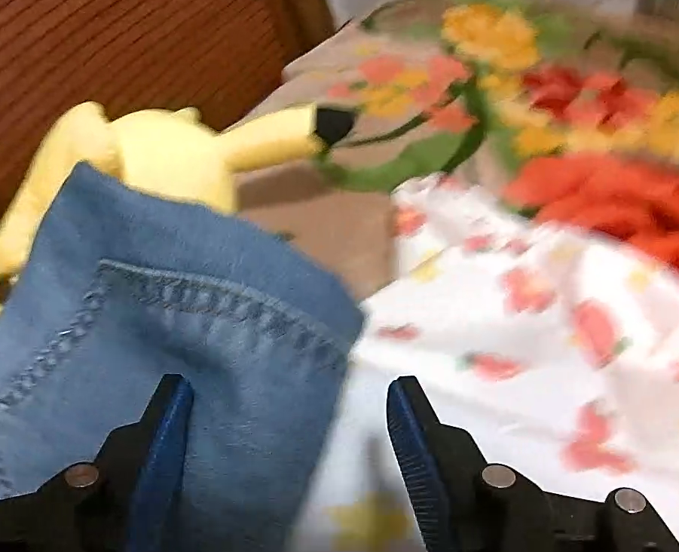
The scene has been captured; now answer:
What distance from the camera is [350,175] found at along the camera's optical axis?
65.3cm

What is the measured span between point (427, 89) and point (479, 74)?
0.347ft

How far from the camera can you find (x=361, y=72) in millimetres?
801

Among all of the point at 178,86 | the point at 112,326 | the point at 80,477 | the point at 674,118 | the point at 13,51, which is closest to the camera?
the point at 80,477

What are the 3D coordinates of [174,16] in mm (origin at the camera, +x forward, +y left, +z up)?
(705, 274, 452)

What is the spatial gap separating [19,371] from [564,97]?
0.80m

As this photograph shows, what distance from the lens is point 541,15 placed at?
846mm

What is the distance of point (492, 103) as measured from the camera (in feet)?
2.32

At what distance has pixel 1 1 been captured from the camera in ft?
1.44

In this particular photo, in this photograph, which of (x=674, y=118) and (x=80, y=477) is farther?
(x=674, y=118)

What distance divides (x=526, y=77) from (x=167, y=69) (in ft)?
2.04

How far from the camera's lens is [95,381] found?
0.16 m

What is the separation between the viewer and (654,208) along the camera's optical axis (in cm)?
52.5

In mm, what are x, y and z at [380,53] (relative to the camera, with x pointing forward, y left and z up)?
(830, -85, 414)

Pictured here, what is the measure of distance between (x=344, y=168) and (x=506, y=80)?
345 mm

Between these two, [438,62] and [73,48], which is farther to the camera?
[438,62]

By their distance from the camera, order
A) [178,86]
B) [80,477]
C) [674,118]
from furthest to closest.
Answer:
[178,86]
[674,118]
[80,477]

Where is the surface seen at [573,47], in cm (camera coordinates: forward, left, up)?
(76.4, -46.0, 42.9)

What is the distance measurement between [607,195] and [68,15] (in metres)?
0.79

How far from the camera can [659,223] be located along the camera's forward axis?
513 millimetres

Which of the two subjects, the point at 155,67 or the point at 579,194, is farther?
the point at 155,67

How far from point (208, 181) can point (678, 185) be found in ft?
2.03

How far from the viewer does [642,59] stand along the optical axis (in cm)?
71.3
